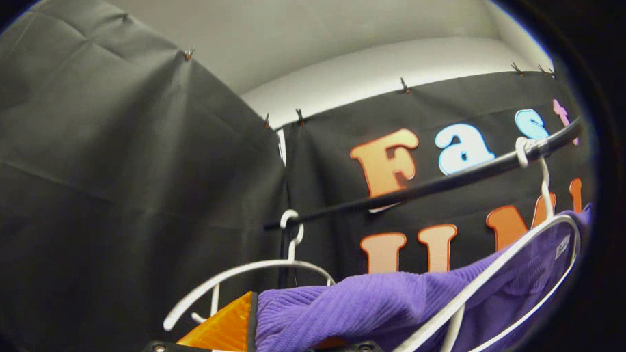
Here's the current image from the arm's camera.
Between the point at (x=103, y=280) and the point at (x=349, y=251), the lens is nearest to the point at (x=103, y=280).
The point at (x=178, y=139) has a depth from the camera of 465 millimetres.
Measured in 3D, the distance from the point at (x=349, y=251) to the point at (x=273, y=200) is 355 millimetres.
